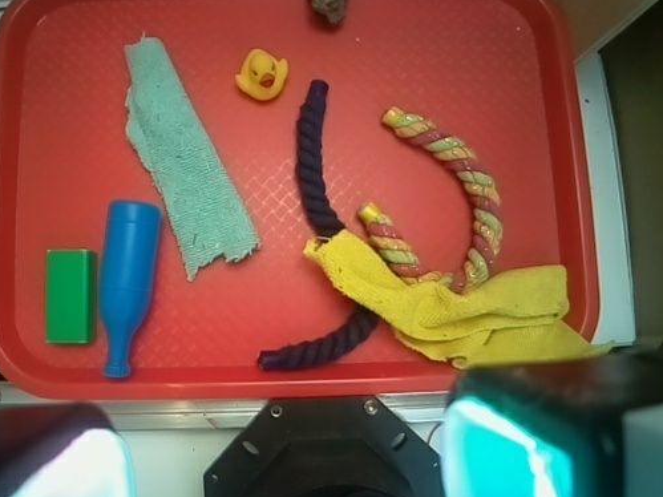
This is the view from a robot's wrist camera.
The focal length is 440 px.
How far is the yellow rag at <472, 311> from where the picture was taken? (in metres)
0.277 metres
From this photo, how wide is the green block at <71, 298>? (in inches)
1.2 inches
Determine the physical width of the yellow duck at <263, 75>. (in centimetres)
3.2 centimetres
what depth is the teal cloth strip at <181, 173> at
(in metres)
0.291 metres
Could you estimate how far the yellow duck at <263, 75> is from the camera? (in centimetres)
29.2 centimetres
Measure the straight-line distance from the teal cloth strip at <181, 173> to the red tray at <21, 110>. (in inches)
5.0 inches
